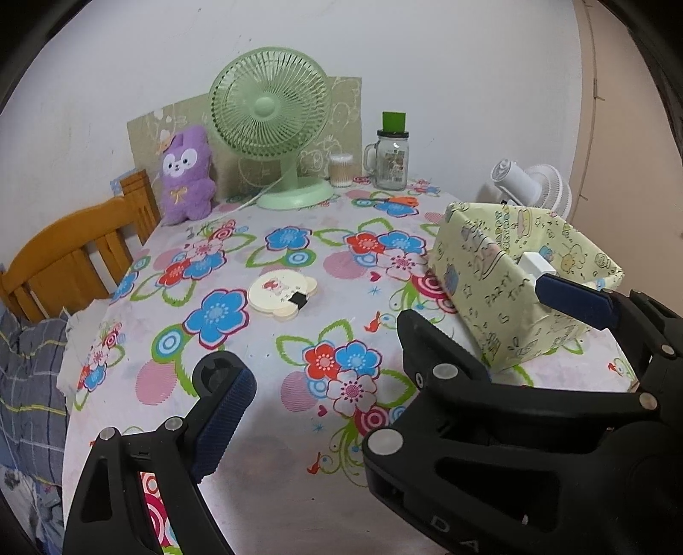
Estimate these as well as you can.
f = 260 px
What depth does the camera see the black round cap at column 215, row 371 at?
It's 21.4 centimetres away.
Say the depth of point column 546, row 293.
It's roughly 12.4 centimetres from the lens.
From where this photo was taken, how far away is point column 279, row 235?
Looks like 40.9 centimetres.
Give me the range from the camera to the black clasp at column 299, row 302.
The camera is 27.8 centimetres from the black clasp at column 299, row 302.
